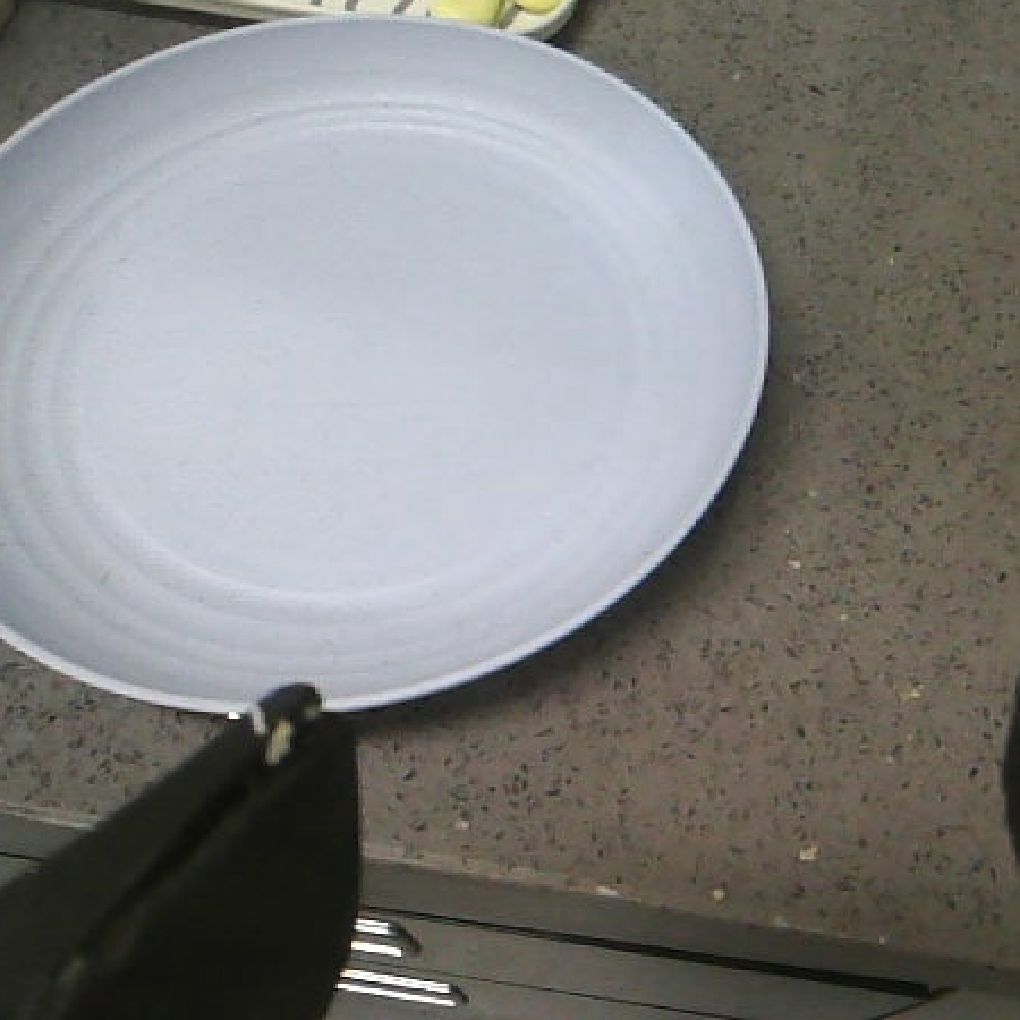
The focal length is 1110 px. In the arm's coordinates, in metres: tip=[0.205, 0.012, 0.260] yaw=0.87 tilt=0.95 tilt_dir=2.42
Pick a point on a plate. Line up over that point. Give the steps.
Plate: at (350, 329)
Going straight down, the gripper lands at: (657, 988)
Gap right in the image ≈ -0.088 m
Gap up in the image ≈ 0.173 m
Image right, in the arm's axes = (cos(yaw), sin(yaw)) = (cos(0.87), sin(0.87)) = (0.645, 0.764)
Image up, in the arm's axes = (-sin(yaw), cos(yaw)) = (-0.764, 0.645)
Move = gap right · image right + gap up · image up = -0.088 · (0.645, 0.764) + 0.173 · (-0.764, 0.645) = (-0.189, 0.044) m
Goal = tip + move = (0.205, 0.012) + (-0.189, 0.044) = (0.016, 0.056) m
Length of the move = √((-0.189)² + 0.044²) = 0.194 m
Lined up before moving (within 0.02 m)? 0.194 ≥ 0.02, so no
